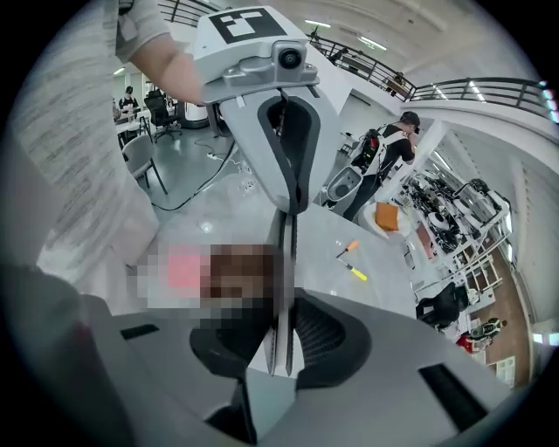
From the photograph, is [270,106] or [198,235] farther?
[198,235]

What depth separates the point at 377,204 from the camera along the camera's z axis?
6.763 ft

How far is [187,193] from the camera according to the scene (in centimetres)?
146.2

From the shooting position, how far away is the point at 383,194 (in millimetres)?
2636

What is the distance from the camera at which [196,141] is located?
2201mm

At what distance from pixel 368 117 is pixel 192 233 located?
594.2 cm

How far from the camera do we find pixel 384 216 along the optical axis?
74.16 inches

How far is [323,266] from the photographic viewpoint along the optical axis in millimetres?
461

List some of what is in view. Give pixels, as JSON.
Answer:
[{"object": "thin book", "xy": [286, 263]}]

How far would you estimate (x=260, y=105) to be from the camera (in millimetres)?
80

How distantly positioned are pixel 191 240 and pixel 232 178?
0.366 m

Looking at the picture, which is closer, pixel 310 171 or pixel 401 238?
pixel 310 171

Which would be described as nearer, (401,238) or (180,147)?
(401,238)

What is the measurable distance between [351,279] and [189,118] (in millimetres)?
4191

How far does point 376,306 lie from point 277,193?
609mm

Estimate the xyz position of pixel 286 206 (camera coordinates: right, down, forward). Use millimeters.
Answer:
(3, -12, 88)

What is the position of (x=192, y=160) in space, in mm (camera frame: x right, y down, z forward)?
(-1507, -1083, 1855)

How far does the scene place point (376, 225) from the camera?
1.832m
